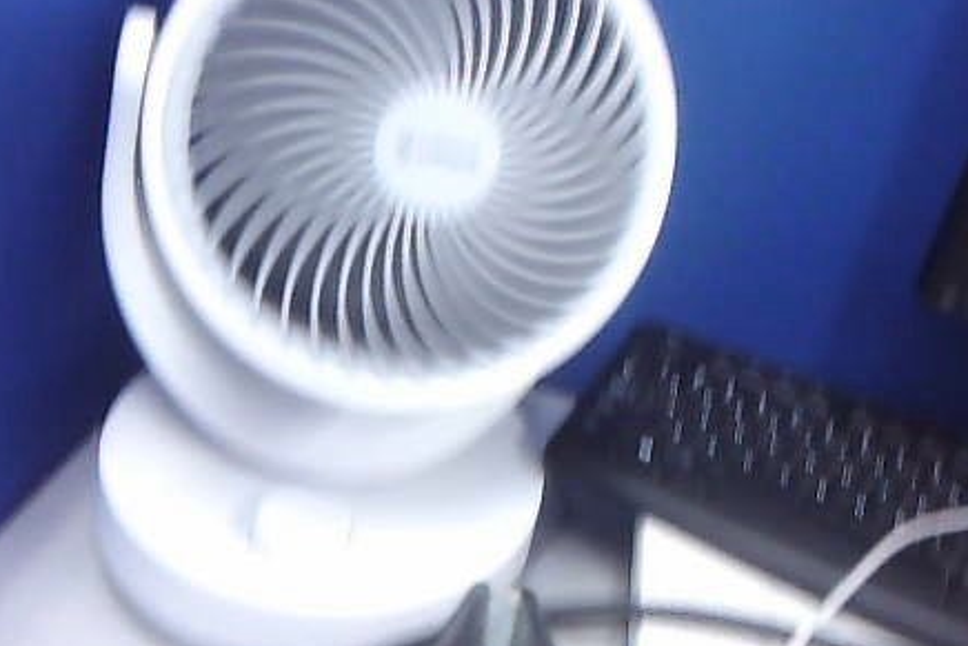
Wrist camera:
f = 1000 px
To be level with the white fan at pixel (394, 218), the gripper must still advance 0.287 metres.
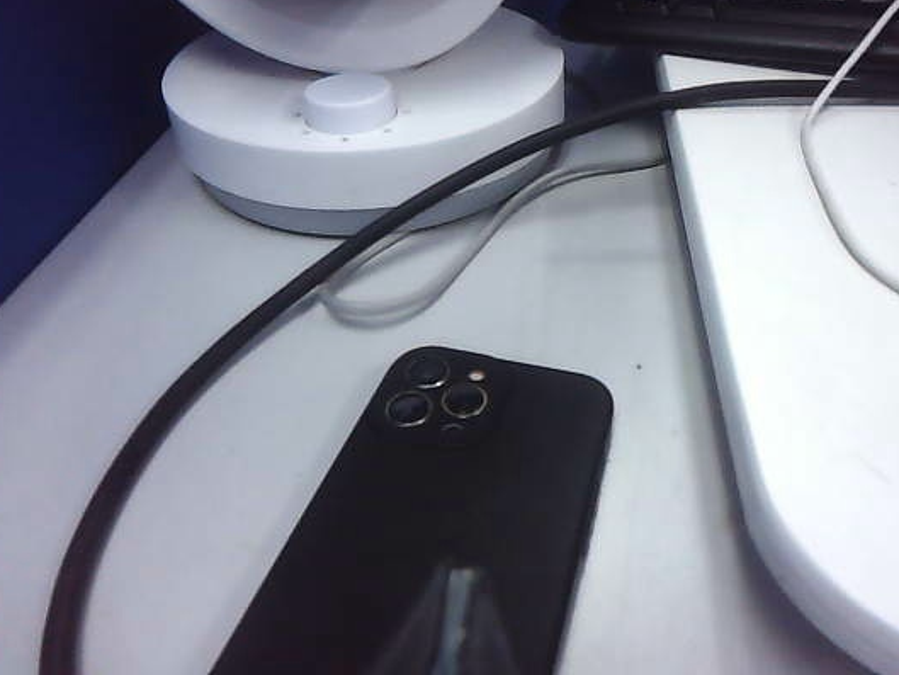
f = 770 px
To be level with the black phone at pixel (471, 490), the gripper must still advance 0.102 metres.
